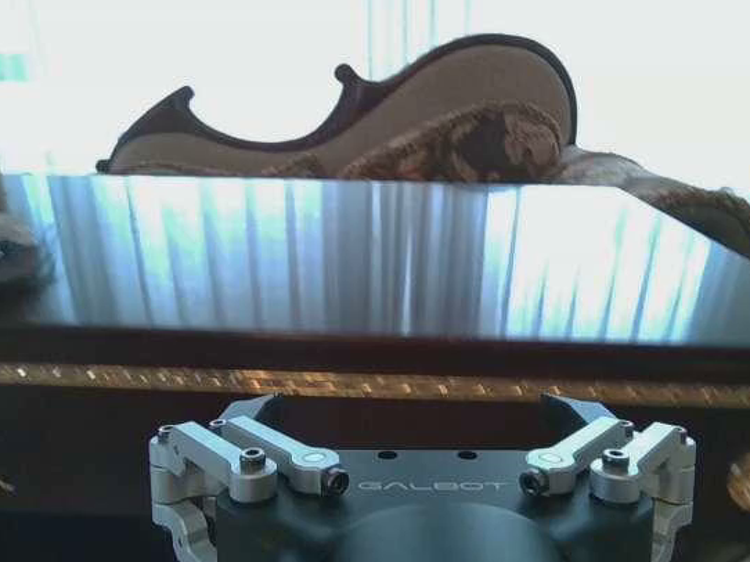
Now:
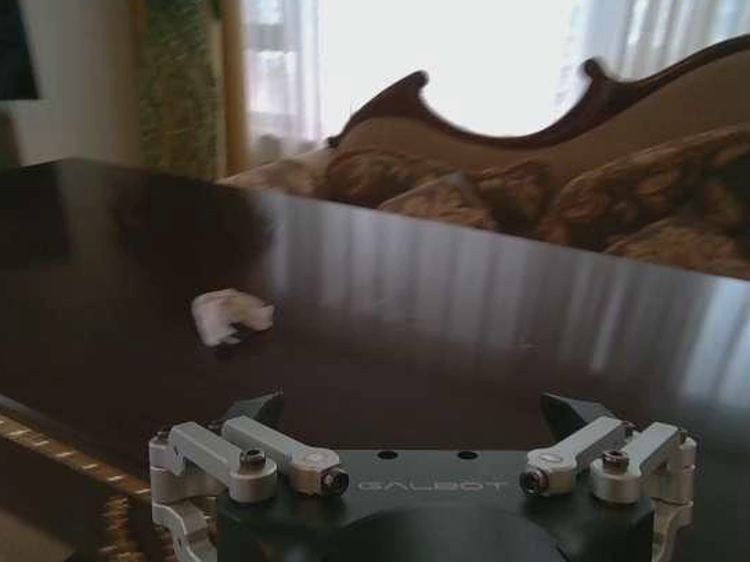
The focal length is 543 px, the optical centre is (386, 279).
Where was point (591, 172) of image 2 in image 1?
[356, 160]
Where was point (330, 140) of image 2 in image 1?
[99, 165]
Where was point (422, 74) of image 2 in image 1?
[188, 88]
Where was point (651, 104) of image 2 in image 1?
[395, 99]
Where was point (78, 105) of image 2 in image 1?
out of view
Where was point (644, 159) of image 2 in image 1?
[397, 144]
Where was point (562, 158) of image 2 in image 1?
[331, 153]
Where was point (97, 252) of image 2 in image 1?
out of view
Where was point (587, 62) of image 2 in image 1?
[337, 68]
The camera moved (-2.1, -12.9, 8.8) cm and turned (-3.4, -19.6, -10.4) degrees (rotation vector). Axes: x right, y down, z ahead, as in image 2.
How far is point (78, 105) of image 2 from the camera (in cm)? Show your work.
Match in image 1: out of view, so can't triangulate
Depth by eye: about 254.7 cm
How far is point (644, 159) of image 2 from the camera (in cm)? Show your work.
Match in image 1: (397, 144)
Lens distortion: small
Corrected for the turn = (397, 144) rotated by (3.4, 19.6, 10.4) degrees = (624, 120)
Disparity in y = 120 - 159 = -39 px
Pixels from centre = 120 - 279 = -159 px
Depth = (focal length * move down - pixels from centre * move ahead) / disparity = (543 * (-12.9) - (-159) * 8.8) / (-39) = (-7004.7 - (-1399.2)) / (-39) = -5605.5 / (-39) = 143.7 cm
